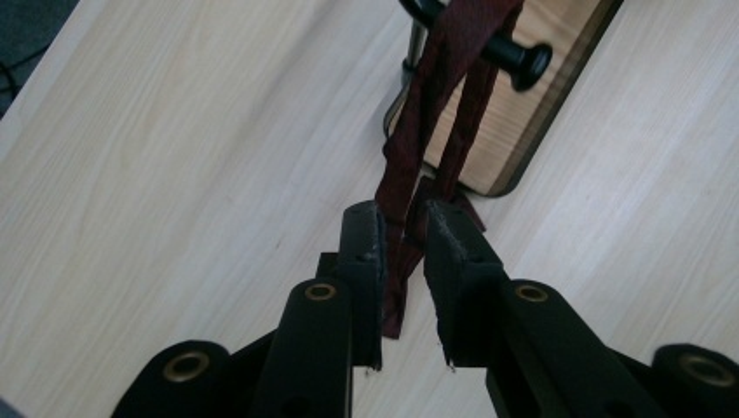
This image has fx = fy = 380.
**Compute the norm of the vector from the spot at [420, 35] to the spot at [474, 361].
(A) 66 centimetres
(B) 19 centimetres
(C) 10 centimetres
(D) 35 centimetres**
B

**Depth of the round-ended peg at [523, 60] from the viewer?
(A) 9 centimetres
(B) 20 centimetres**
A

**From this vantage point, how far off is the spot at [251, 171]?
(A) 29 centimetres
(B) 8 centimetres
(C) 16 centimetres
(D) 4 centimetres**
A

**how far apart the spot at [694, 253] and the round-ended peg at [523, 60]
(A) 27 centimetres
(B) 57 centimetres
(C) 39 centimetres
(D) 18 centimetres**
A

